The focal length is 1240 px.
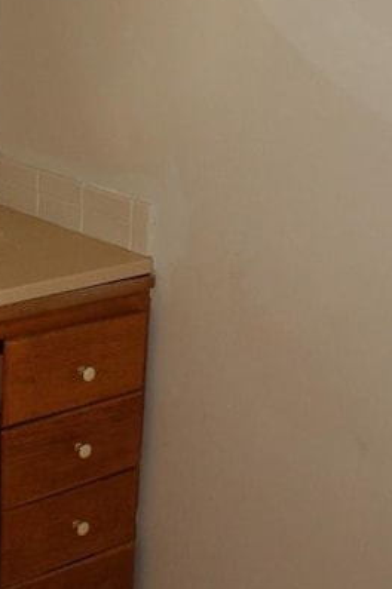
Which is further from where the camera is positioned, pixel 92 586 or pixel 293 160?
pixel 92 586

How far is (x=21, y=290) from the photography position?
214 centimetres

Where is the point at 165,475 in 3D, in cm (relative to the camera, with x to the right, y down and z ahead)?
(-6, 34, 242)

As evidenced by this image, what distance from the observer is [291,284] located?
6.93ft

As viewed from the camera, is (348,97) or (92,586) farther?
(92,586)

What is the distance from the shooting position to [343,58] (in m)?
1.94

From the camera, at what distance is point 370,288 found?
6.53ft

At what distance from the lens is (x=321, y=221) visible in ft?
6.69

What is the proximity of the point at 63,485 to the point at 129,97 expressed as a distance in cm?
73

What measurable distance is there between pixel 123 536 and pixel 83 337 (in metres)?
0.44

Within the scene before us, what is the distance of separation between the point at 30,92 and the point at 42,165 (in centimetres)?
16

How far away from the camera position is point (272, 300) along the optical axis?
2.15 m

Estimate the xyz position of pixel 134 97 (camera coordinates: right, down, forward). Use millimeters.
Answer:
(-116, -372, 2321)

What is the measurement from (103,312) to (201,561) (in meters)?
0.50

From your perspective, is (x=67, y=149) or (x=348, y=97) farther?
(x=67, y=149)

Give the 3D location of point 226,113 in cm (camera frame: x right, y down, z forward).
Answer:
(5, -32, 215)

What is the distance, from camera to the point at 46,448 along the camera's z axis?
2272mm

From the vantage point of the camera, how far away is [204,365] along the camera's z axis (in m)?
2.30

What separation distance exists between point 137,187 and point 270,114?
0.38m

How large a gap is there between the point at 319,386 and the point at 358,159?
39 centimetres

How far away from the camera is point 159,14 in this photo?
2.24m
